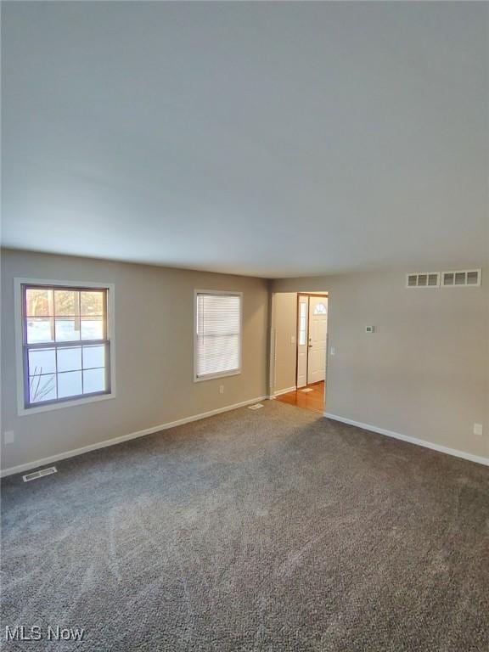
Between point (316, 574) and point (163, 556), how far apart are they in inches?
44.7

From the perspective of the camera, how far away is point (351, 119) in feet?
3.15

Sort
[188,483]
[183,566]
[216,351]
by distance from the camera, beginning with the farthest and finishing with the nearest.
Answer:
[216,351] > [188,483] > [183,566]

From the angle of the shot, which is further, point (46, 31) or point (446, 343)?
point (446, 343)

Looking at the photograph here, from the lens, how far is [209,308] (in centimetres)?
527

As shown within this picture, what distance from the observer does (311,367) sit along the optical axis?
7.66 m

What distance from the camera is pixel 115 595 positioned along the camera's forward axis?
2033mm

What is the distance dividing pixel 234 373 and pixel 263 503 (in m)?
2.90

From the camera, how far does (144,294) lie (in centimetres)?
444

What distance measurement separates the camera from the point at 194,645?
174 cm

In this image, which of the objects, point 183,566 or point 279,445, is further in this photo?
point 279,445

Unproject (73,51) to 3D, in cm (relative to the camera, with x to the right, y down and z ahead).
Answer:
(-39, -63, 71)

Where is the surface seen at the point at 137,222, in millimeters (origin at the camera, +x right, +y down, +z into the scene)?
(-743, -714, 2156)

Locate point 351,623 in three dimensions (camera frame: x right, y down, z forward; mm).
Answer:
(640, 1786, 1871)

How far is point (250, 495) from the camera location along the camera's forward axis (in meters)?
3.16

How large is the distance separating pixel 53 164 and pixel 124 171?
0.28m

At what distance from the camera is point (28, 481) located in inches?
131

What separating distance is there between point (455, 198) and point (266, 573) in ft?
8.77

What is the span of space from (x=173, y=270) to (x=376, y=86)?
417 cm

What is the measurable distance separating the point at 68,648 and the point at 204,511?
1316mm

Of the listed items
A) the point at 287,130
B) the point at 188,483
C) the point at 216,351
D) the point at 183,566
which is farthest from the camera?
the point at 216,351

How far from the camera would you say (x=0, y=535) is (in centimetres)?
256

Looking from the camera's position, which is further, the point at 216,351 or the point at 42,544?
the point at 216,351
